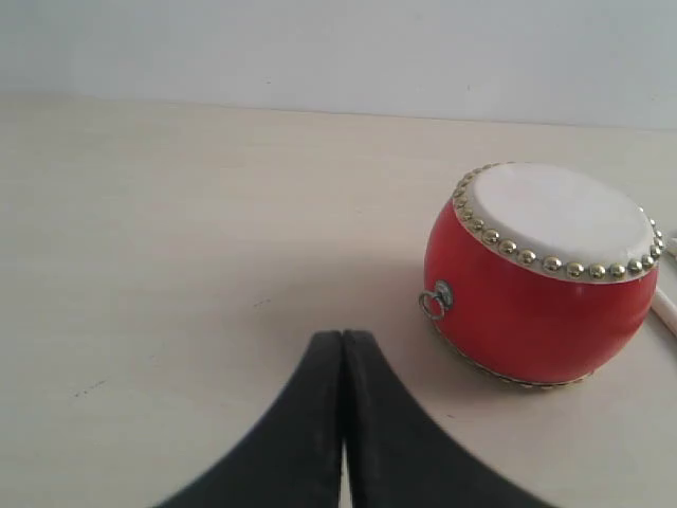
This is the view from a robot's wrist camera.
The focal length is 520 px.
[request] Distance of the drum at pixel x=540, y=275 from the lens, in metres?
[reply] About 0.280 metres.
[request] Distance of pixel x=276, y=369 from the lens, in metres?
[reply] About 0.330 metres.
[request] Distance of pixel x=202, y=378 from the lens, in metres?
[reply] About 0.320 metres.
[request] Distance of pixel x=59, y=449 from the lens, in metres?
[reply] About 0.277 metres.
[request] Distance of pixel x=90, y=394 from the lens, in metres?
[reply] About 0.306 metres.
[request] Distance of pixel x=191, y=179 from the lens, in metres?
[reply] About 0.509 metres.
